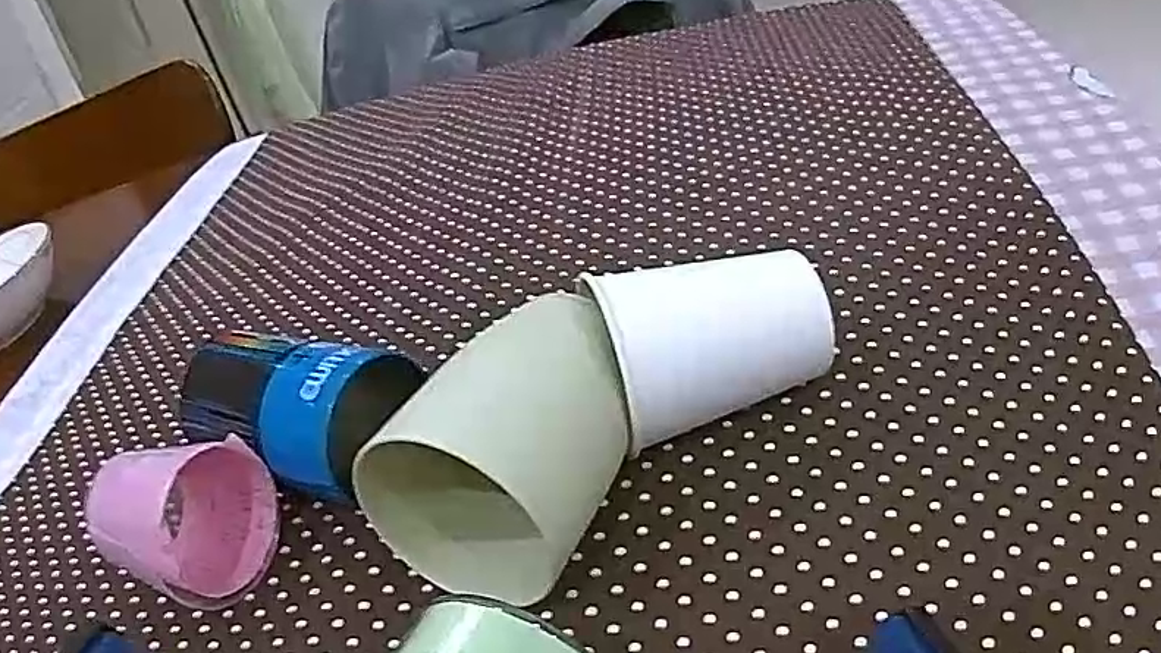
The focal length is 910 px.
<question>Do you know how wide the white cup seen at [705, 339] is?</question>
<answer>0.057 metres</answer>
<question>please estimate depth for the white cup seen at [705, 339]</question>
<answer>0.323 metres</answer>
